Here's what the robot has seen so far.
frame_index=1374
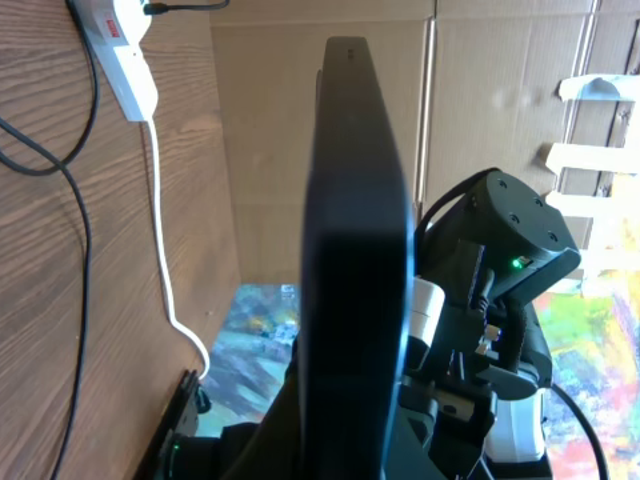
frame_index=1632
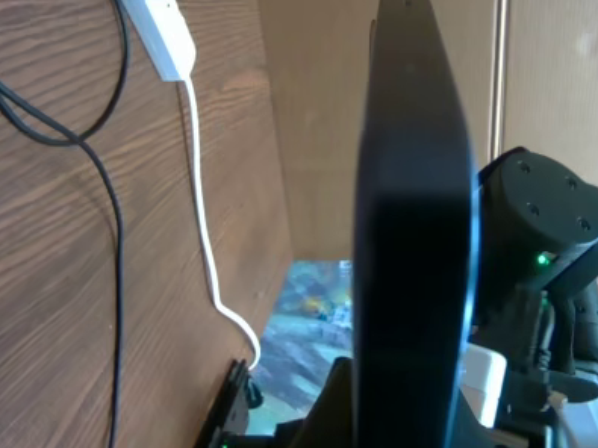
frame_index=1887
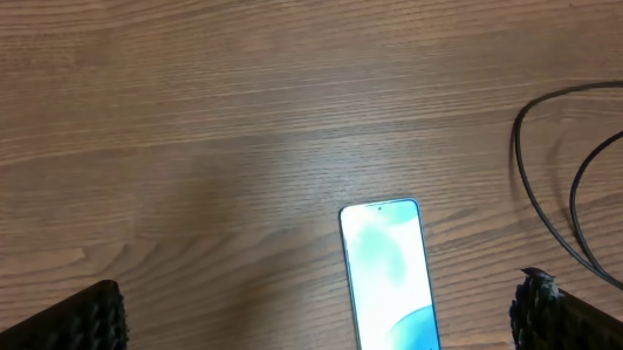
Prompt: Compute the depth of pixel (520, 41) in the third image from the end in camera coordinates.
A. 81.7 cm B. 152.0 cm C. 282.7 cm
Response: A

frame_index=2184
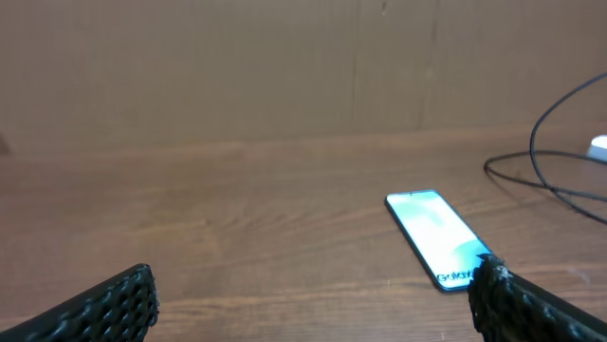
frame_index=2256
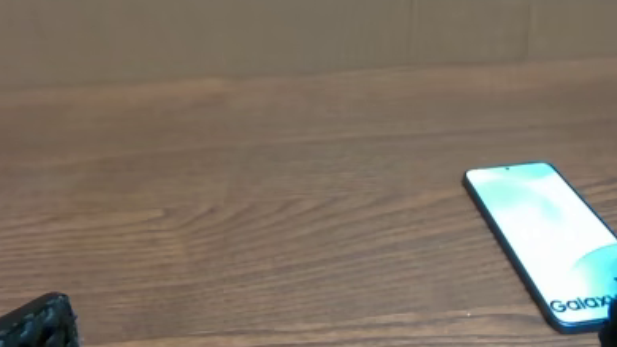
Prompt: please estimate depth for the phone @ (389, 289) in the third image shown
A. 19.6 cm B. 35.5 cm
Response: B

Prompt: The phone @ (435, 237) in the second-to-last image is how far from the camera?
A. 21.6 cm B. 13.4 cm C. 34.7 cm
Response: C

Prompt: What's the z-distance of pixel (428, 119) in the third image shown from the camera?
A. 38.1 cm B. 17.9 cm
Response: A

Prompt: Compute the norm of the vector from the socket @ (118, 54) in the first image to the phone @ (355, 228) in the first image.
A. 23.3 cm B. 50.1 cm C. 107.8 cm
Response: B

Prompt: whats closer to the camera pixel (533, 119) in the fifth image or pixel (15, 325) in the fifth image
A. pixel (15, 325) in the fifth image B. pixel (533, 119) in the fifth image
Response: A

